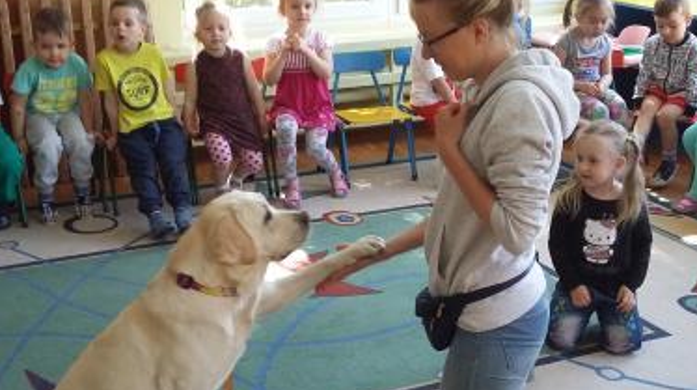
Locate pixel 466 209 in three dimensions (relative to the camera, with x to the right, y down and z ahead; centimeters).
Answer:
(26, 3, 227)

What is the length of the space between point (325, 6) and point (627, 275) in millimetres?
3386

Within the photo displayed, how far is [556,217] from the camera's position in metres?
3.45

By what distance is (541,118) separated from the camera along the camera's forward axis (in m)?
2.08

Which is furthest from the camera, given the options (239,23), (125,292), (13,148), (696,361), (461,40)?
(239,23)

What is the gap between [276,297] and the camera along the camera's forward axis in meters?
2.60

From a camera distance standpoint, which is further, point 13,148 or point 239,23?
point 239,23

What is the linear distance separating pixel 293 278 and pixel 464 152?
2.13 feet

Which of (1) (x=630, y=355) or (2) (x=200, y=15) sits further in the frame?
(2) (x=200, y=15)

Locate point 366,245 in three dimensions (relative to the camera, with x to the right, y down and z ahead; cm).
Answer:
(4, 13, 256)

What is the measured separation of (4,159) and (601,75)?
10.1 ft

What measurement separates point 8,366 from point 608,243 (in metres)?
2.01

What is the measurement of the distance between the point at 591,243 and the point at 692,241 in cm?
137

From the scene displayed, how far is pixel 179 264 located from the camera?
8.09ft

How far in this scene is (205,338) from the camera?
7.98 feet

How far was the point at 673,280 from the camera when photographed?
160 inches

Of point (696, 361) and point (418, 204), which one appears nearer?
point (696, 361)

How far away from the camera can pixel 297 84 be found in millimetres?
5203

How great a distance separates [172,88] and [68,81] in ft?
1.57

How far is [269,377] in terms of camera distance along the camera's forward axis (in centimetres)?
328

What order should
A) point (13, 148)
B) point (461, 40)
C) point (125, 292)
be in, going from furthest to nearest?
1. point (13, 148)
2. point (125, 292)
3. point (461, 40)

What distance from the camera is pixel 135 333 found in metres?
2.48

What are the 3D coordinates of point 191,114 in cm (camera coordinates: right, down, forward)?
(-76, -39, 503)
